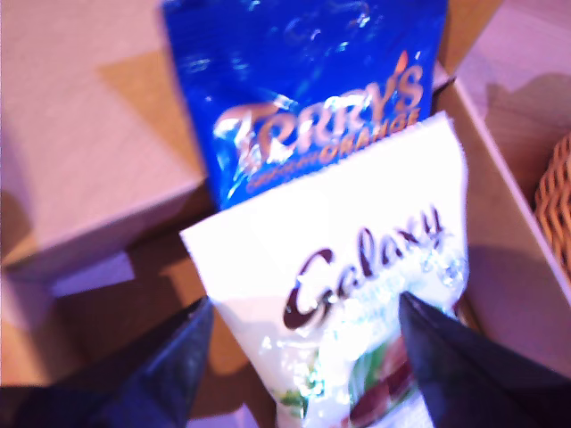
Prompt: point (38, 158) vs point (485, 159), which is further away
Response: point (485, 159)

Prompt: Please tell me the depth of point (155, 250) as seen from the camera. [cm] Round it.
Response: 19

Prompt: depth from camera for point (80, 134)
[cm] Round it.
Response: 14

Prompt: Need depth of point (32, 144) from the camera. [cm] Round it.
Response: 13

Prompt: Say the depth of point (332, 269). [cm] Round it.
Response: 14

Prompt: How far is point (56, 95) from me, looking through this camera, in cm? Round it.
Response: 14

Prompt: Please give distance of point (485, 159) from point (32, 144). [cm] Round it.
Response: 18

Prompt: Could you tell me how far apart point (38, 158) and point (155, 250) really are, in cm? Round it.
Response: 7

